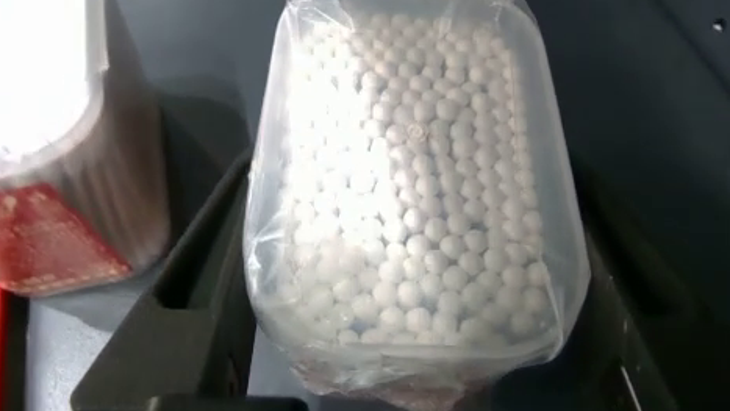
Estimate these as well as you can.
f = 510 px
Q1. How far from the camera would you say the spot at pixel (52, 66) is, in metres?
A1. 0.110 metres from the camera.

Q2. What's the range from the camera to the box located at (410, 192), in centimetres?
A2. The camera is 9.1 centimetres from the box located at (410, 192).

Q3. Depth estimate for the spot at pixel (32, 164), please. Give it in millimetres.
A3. Estimated at 106 millimetres.

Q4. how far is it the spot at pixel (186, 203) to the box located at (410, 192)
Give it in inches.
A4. Roughly 4.7 inches.

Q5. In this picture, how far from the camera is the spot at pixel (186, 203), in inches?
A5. Roughly 7.3 inches from the viewpoint.

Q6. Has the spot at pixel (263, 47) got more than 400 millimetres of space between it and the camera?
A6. No.

